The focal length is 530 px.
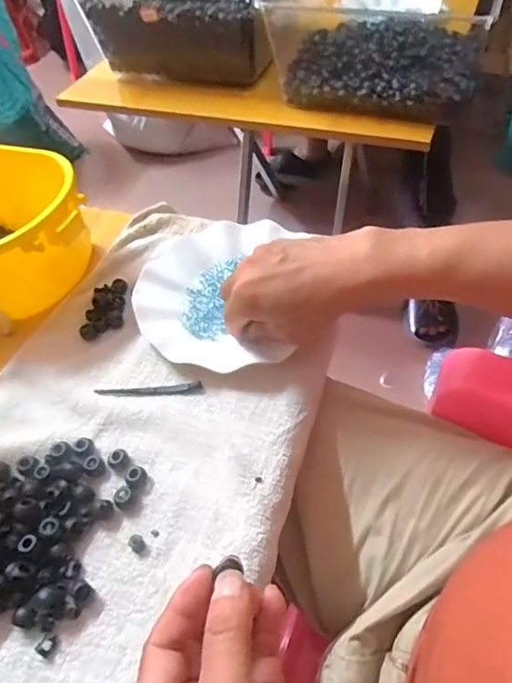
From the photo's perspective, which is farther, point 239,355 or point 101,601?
point 239,355

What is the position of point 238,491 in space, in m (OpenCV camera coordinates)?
(-0.012, 0.108, 0.390)

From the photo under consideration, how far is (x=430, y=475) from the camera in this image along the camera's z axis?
1.381 ft

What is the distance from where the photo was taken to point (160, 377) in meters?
0.464

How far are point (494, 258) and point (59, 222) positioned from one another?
361 millimetres

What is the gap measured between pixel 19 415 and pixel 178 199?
1.567 metres

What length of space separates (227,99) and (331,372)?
0.525 metres

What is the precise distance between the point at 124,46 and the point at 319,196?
73.0cm

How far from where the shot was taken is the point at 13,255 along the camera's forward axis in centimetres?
45.6

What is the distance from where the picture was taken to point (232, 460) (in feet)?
1.325

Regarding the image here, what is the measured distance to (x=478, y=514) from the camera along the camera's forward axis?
40.3 centimetres

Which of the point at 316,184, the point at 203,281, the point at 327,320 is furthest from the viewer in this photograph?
the point at 316,184

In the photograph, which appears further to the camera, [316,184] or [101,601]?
[316,184]

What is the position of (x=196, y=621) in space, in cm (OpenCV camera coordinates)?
(-3.0, 14.1, 27.8)

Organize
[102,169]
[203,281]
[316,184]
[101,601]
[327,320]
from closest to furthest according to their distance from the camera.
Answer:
[101,601]
[327,320]
[203,281]
[316,184]
[102,169]

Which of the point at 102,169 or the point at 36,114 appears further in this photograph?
the point at 102,169

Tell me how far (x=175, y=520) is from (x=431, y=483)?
0.200 m

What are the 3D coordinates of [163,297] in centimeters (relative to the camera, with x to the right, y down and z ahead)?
(-8.8, -4.3, 50.7)

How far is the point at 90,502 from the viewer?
39.9cm

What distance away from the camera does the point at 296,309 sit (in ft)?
1.310

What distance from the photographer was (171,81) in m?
0.843

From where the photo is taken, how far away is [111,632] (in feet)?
1.141

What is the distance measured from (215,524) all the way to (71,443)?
13.6cm
